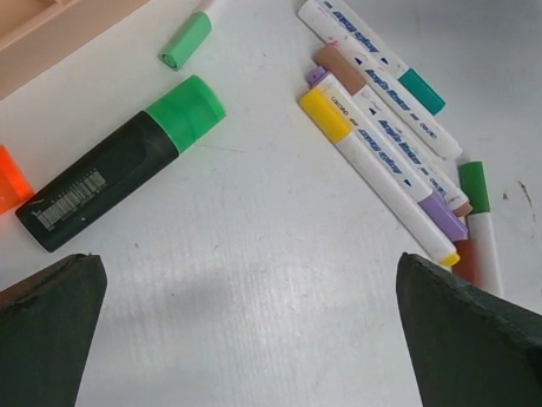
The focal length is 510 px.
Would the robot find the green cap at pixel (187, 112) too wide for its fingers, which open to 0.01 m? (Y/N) Y.
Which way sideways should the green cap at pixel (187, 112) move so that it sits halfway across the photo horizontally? Right.
